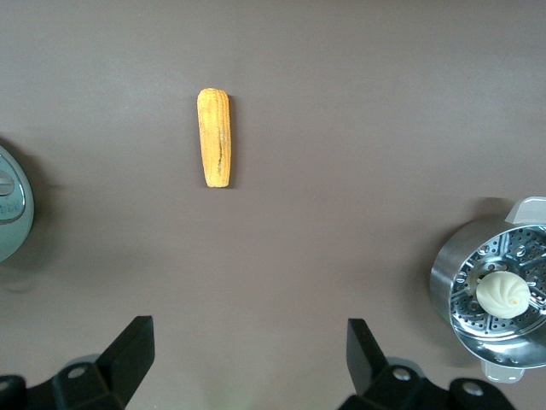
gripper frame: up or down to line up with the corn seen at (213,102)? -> up
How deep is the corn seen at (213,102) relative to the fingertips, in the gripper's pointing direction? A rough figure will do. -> about 36 cm
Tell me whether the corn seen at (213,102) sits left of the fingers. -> yep
